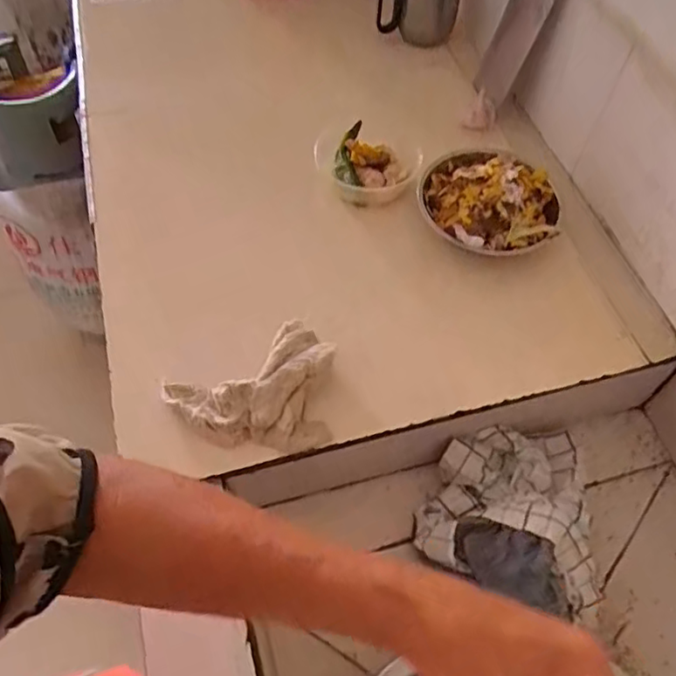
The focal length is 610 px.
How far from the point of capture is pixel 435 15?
105.8 cm

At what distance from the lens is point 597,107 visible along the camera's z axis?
0.83 m

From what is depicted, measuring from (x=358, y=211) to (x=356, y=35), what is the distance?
0.47 metres

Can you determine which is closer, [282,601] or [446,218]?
[282,601]

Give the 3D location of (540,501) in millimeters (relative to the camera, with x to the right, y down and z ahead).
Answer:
(223, 181, 672)

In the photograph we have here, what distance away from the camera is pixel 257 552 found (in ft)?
0.99

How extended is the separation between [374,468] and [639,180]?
19.67 inches

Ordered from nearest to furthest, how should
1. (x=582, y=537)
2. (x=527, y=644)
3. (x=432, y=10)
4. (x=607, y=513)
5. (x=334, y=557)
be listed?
(x=527, y=644) → (x=334, y=557) → (x=582, y=537) → (x=607, y=513) → (x=432, y=10)

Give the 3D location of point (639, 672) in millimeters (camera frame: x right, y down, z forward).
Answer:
(333, 369, 673)

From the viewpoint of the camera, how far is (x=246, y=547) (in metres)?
0.30

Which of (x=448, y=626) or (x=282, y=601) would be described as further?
(x=282, y=601)

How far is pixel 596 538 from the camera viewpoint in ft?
2.44

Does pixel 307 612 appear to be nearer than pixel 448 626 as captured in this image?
No

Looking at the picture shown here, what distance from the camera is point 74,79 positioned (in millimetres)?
1133

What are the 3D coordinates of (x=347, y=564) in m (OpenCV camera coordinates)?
(0.004, 0.109, 0.293)

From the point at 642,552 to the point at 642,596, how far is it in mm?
50

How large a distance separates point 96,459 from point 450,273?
625 millimetres

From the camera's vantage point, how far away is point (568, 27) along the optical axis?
2.775 feet

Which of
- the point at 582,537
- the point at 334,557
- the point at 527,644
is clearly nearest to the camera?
the point at 527,644

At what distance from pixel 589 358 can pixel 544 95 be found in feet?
1.39

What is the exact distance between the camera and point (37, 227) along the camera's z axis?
4.118 feet

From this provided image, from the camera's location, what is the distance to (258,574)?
0.995 feet

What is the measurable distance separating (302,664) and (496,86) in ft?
2.97
